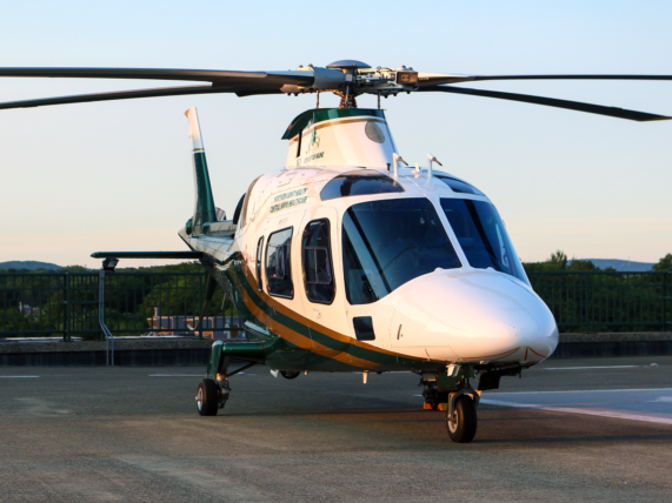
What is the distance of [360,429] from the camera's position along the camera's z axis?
28.7ft

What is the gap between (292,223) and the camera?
9.05 meters

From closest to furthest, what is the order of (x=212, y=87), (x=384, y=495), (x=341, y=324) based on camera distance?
(x=384, y=495) → (x=341, y=324) → (x=212, y=87)

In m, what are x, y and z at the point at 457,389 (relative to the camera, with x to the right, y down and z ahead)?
(1.02, 1.16, 7.66)

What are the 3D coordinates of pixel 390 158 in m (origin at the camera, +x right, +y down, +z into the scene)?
(0.57, -0.99, 9.63)

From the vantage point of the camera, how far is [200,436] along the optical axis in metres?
8.15

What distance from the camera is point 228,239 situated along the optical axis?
11939 mm

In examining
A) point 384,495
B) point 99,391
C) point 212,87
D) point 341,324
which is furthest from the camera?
point 99,391

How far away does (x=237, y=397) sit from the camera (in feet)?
39.6

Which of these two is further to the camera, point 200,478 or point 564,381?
point 564,381

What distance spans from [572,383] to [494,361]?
7.55 meters

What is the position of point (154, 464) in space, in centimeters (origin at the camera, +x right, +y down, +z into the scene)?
(-130, 153, 654)

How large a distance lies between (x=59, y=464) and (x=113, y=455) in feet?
1.80

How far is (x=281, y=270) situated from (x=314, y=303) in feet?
2.70

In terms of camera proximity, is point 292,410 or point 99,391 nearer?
point 292,410

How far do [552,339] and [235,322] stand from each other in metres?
14.5

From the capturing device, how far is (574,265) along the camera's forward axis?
50060 mm

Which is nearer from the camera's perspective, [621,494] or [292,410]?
[621,494]

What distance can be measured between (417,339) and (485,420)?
2.64 meters

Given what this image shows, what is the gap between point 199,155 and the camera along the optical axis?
1505 cm

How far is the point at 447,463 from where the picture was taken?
21.6 feet

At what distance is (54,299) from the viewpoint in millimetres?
19317

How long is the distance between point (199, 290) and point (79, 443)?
12.8 m
